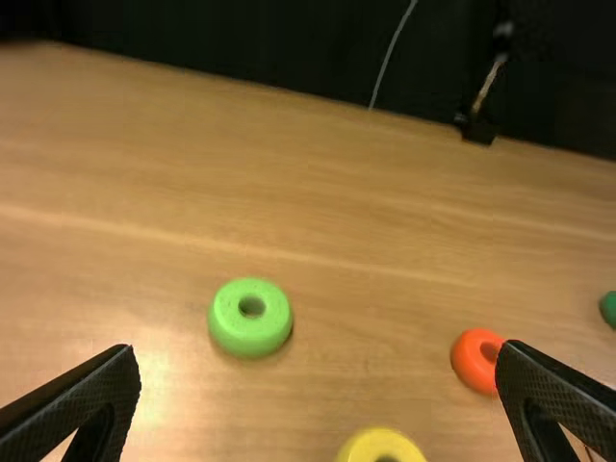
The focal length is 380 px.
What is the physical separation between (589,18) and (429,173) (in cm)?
41.2

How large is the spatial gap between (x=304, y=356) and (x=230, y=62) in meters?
0.564

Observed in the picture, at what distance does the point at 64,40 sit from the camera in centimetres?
62.7

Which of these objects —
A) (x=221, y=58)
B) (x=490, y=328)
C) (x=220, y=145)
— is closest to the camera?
(x=490, y=328)

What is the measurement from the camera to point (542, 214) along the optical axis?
0.440m

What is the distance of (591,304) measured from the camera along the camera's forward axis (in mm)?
331

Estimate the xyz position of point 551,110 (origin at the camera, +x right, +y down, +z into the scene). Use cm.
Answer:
(43.7, -21.6, 67.6)

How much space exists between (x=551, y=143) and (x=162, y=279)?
0.754 m

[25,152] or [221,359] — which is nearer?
[221,359]

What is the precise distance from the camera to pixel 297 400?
212mm

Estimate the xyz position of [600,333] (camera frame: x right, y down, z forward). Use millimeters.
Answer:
(237, 85, 305)

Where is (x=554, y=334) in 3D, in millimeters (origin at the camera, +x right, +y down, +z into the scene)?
(192, 83, 294)

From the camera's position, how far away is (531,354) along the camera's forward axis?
72 millimetres

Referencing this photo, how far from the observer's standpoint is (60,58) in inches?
19.69

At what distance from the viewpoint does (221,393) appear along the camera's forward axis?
207 mm

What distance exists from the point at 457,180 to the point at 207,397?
1.250 feet

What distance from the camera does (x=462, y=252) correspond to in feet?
1.154

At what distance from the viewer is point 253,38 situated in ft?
2.022

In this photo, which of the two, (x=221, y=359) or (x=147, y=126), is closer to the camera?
(x=221, y=359)

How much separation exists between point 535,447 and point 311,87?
66.9 cm

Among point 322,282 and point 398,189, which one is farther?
point 398,189

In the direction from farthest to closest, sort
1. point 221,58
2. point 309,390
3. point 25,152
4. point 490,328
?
point 221,58 > point 25,152 > point 490,328 > point 309,390

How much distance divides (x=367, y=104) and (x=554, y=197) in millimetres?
346
